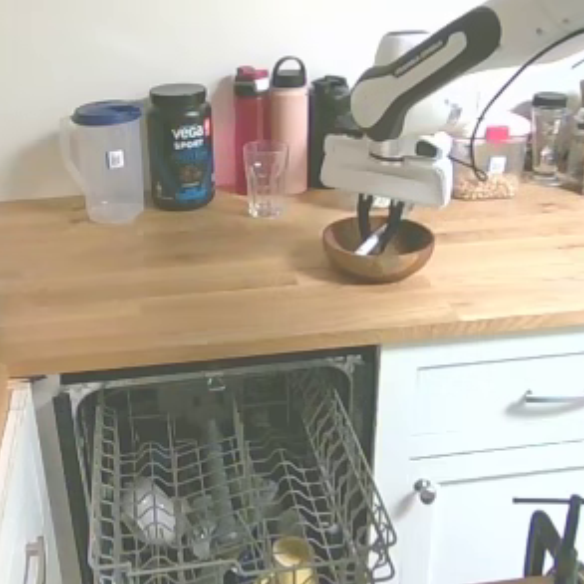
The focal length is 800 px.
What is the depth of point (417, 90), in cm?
97.9
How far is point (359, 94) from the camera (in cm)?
105.6
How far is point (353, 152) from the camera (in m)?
1.225
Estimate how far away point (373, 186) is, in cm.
123.1
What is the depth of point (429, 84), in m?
0.964
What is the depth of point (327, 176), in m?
1.259
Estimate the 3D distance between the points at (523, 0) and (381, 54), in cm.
28.1
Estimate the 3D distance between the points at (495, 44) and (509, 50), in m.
0.017
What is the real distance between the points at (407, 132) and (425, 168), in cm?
14.8
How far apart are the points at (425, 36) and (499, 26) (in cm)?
23.2
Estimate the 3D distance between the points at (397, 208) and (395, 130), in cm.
22.5
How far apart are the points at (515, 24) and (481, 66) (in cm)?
6.0
